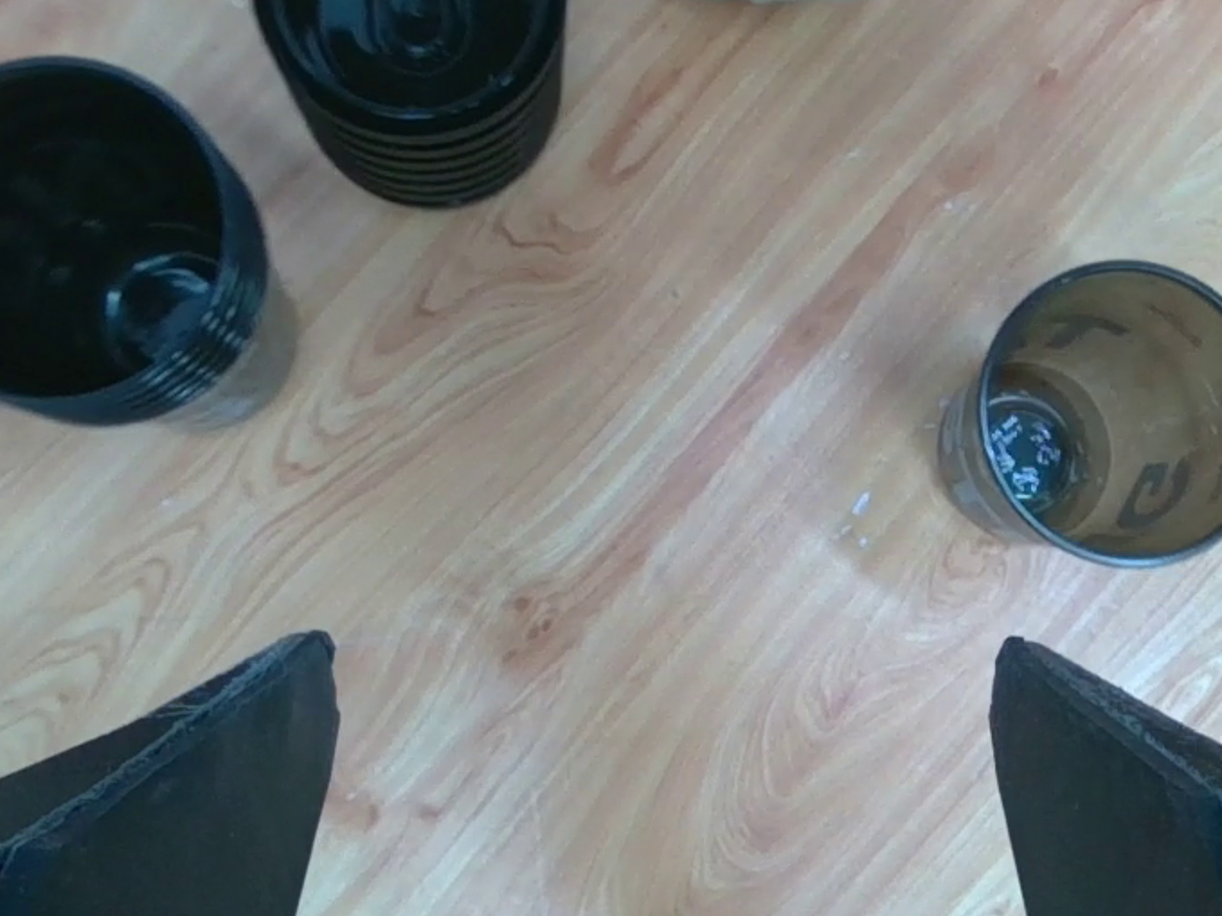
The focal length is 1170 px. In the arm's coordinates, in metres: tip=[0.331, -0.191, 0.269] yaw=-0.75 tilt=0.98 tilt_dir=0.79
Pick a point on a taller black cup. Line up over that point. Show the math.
Taller black cup: pixel (74, 245)
Going straight down, the gripper lands at: (633, 656)
Gap right in the image ≈ -0.167 m
Gap up in the image ≈ 0.119 m
Image right, in the arm's axes = (cos(yaw), sin(yaw)) = (cos(-0.75), sin(-0.75)) = (0.732, -0.682)
Image up, in the arm's axes = (-sin(yaw), cos(yaw)) = (0.682, 0.732)
Move = gap right · image right + gap up · image up = -0.167 · (0.732, -0.682) + 0.119 · (0.682, 0.732) = (-0.041, 0.201) m
New position = tip + move = (0.331, -0.191) + (-0.041, 0.201) = (0.290, 0.010) m
Length of the move = √((-0.041)² + 0.201²) = 0.205 m
Lined up before the move (within 0.02 m)? 0.205 ≥ 0.02, so no
